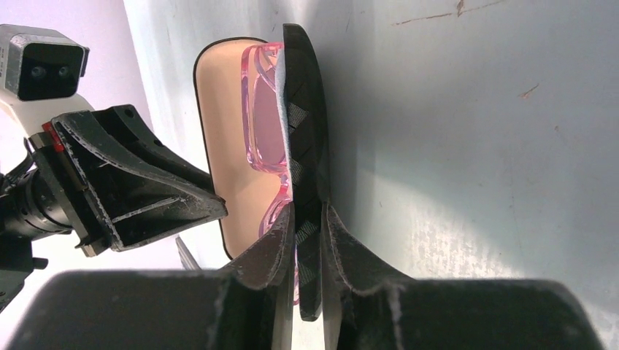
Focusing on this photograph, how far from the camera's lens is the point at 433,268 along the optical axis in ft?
0.46

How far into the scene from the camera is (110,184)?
0.22m

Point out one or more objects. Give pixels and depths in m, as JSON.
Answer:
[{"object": "sunglasses", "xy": [265, 124], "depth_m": 0.174}]

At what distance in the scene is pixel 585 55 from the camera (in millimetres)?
81

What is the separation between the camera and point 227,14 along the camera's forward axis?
25.1cm

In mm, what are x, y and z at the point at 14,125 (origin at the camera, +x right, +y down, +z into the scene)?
(-605, -102, 633)

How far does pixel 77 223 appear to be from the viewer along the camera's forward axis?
213 mm

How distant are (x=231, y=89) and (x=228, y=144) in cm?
3.6

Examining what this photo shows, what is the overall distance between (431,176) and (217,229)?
37.9 centimetres

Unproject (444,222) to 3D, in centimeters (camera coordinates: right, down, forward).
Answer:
(5.5, 2.0, 13.0)

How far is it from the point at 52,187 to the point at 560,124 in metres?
0.27

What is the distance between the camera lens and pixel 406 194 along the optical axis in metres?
0.14

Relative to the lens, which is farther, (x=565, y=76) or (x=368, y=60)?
(x=368, y=60)

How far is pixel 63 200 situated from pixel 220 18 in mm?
183

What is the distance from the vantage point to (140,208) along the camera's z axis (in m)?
0.22

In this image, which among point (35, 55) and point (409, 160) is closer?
point (409, 160)

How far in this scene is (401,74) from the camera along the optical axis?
0.425 feet

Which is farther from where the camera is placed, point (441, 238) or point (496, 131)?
point (441, 238)
